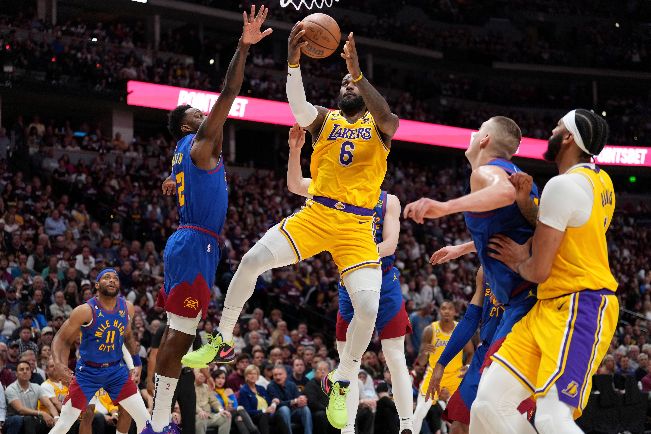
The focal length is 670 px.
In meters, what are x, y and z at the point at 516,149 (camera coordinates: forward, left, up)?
(4.59, -1.31, 0.46)

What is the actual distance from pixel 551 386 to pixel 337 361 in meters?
10.3

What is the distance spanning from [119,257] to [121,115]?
8.63 meters

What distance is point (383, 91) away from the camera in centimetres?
2886

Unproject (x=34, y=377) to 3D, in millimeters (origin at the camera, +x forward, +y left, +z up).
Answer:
(9500, 4146, -2288)

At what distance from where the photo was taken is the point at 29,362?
926 centimetres

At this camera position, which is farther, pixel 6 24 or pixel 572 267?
pixel 6 24

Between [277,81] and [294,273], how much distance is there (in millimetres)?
11103

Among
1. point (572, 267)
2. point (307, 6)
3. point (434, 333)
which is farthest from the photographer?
point (434, 333)

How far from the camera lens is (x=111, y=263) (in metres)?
14.2

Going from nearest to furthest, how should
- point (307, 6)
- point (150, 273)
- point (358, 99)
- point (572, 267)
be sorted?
1. point (572, 267)
2. point (358, 99)
3. point (307, 6)
4. point (150, 273)

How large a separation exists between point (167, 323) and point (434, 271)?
15125 millimetres

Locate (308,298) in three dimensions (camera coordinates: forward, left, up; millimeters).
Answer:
(16000, 414, -1950)

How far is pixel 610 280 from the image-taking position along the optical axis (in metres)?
3.89

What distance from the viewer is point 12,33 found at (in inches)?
755

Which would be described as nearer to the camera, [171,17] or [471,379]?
[471,379]

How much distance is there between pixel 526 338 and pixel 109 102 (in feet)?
62.5

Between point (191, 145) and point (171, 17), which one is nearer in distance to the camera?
point (191, 145)

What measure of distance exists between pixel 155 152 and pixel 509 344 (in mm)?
18546

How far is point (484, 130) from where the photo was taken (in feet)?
14.9

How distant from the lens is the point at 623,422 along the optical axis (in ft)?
41.5

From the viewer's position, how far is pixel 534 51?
110 feet

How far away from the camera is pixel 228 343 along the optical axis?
5.37 m
